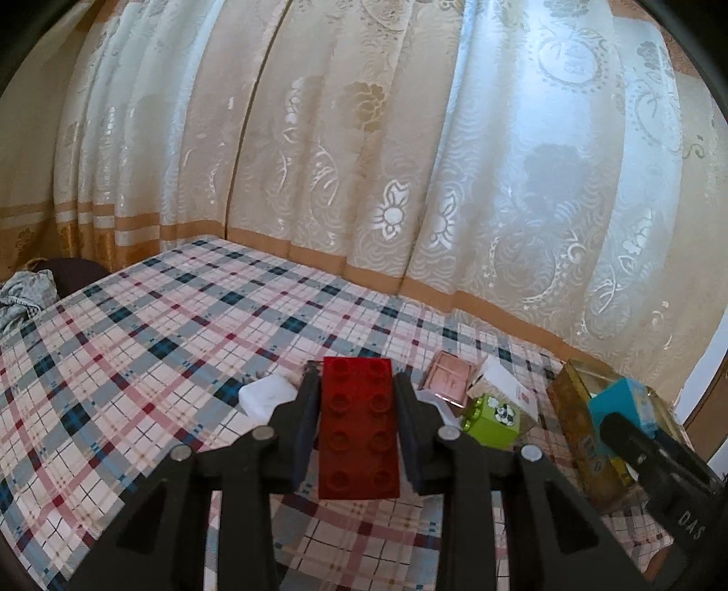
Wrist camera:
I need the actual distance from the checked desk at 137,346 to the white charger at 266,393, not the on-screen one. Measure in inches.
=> roughly 5.5 in
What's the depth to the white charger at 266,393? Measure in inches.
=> roughly 6.9 in
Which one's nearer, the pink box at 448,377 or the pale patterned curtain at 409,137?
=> the pink box
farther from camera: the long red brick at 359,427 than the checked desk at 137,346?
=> no
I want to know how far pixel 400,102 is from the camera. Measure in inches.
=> roughly 10.8 in
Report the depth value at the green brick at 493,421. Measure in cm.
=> roughly 18.7 cm
